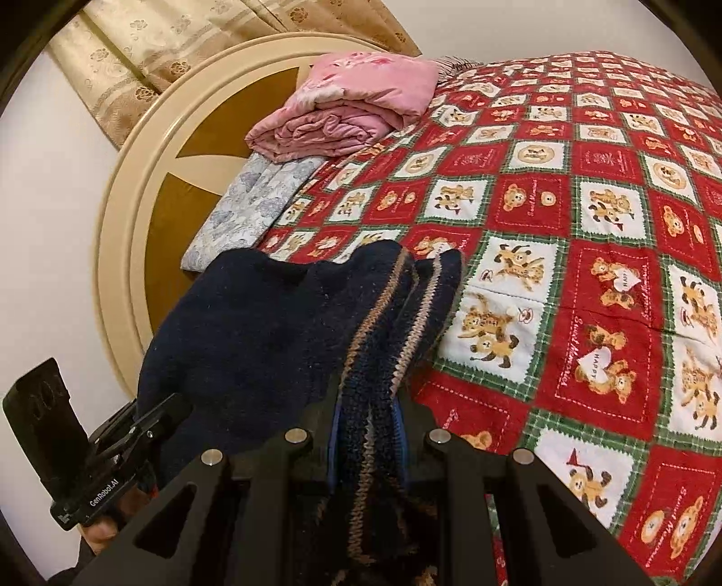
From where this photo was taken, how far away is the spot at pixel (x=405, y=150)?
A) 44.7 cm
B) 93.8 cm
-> A
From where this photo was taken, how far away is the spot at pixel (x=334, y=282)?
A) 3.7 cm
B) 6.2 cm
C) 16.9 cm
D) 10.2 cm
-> C
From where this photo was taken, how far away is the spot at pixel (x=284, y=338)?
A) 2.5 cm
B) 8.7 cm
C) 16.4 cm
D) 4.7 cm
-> C
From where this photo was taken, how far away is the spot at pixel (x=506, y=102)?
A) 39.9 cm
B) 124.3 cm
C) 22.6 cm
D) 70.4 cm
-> A
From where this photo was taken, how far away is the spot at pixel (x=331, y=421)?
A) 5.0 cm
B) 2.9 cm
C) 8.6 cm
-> C
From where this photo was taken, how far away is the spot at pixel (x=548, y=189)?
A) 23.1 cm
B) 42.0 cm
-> A
